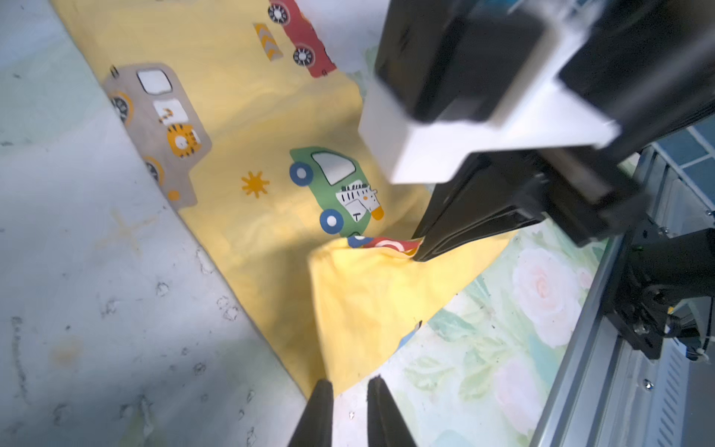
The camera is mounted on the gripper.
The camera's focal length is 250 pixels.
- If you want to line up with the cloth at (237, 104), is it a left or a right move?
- left
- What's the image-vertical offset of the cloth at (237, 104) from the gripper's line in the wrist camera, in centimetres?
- up 8.7 centimetres
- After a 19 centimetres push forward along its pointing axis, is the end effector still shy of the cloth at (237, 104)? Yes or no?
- no
